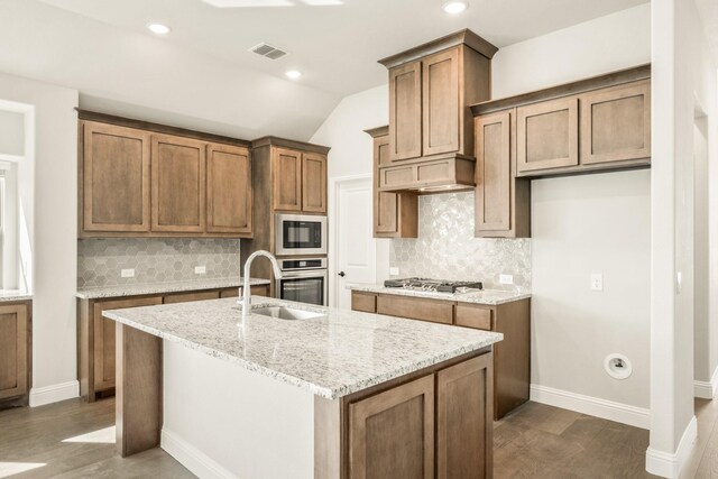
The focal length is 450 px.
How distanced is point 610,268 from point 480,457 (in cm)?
205

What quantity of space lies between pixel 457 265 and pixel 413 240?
582mm

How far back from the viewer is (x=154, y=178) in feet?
14.4

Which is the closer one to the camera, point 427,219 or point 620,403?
point 620,403

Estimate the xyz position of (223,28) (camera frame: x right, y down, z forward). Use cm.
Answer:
(-107, -166, 357)

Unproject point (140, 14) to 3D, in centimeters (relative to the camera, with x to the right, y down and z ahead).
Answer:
(-160, -165, 331)

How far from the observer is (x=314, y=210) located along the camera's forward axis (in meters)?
5.45

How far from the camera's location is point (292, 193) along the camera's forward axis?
17.2 feet

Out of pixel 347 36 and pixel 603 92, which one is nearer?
pixel 603 92

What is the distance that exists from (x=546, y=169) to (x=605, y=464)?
198 cm

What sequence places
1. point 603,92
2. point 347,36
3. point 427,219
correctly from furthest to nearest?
point 427,219
point 347,36
point 603,92

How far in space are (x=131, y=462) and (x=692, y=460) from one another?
341cm

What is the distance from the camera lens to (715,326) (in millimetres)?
4121

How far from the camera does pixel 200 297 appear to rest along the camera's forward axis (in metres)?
4.41

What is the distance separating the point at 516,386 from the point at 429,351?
85.4 inches

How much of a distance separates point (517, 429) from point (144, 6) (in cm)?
401

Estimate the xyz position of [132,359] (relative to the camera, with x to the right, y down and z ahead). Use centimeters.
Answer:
(-138, 73, 276)

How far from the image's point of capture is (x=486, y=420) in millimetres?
2127

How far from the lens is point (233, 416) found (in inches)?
90.5

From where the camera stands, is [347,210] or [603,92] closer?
[603,92]

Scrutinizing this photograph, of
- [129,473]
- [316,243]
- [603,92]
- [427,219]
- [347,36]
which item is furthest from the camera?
[316,243]

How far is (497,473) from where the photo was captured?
2615mm

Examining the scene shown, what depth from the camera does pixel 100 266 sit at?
14.3 feet
